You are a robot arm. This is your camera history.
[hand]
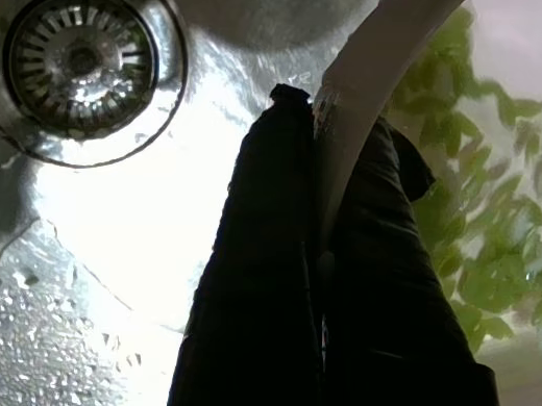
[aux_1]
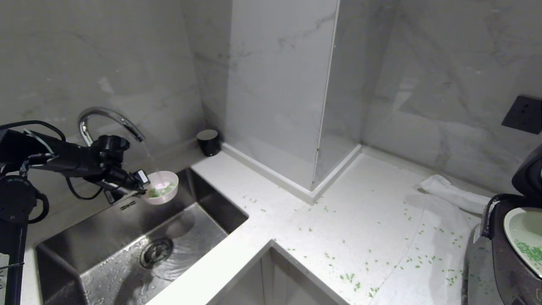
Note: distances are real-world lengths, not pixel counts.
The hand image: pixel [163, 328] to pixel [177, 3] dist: 19.3 cm
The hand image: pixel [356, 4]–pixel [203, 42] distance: 8.9 cm
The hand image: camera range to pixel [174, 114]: 38.1 cm
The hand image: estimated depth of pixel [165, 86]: 37.5 cm
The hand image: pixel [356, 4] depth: 38.5 cm
